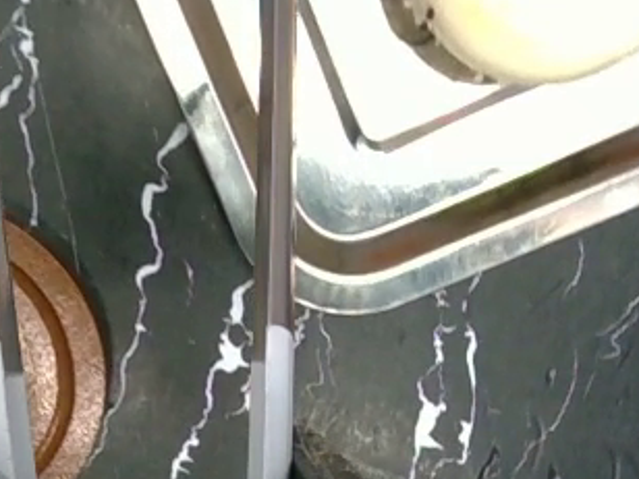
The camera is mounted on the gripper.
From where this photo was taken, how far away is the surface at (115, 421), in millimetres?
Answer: Maybe 270 mm.
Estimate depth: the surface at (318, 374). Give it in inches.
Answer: The camera is 11 in from the surface at (318, 374).
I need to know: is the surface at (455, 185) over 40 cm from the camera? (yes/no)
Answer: No.
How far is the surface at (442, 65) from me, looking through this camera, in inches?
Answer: 11 in, roughly.
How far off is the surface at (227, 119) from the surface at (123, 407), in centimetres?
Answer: About 9 cm.
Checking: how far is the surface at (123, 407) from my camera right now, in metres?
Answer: About 0.27 m from the camera.
